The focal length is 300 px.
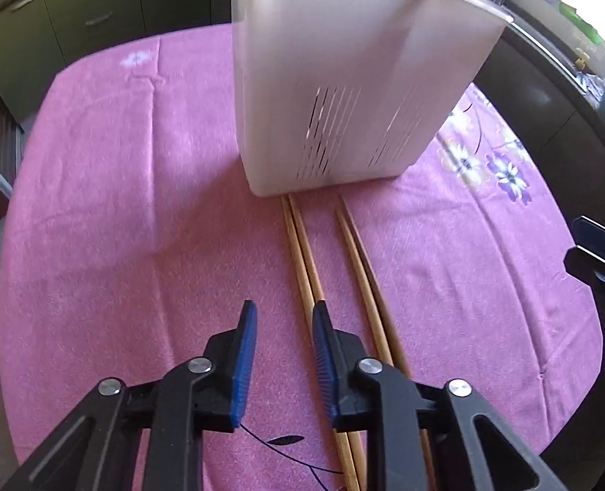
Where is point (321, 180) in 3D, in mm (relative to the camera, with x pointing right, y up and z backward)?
(14, 45, -201)

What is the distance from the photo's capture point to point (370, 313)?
180 millimetres

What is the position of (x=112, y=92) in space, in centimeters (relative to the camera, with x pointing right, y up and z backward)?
(-19.7, 16.2, -23.3)

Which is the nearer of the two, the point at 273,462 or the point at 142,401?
the point at 142,401

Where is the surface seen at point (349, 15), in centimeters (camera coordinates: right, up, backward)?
(2.0, 8.7, -8.6)

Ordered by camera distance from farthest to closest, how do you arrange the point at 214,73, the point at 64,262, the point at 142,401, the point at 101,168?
the point at 214,73
the point at 101,168
the point at 64,262
the point at 142,401

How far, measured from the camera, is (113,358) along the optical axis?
0.14 metres

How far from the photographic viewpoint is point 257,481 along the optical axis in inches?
5.10

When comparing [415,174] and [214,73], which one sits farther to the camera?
[214,73]

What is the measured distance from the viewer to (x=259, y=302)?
17.4 cm

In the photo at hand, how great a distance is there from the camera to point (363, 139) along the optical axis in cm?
16.9

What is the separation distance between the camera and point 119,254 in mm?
170

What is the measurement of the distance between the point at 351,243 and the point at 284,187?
0.06 metres

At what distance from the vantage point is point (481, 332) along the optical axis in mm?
189

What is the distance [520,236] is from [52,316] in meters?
0.40

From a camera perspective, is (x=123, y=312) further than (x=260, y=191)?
No

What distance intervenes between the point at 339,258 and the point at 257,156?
0.08 m

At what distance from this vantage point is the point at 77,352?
13.9cm

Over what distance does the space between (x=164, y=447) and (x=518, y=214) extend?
333 millimetres

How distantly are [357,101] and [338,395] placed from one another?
131 millimetres

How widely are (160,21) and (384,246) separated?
171.9 cm

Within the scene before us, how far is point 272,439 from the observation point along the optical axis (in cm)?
14.2

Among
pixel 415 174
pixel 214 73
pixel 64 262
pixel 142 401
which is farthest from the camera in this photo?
pixel 214 73
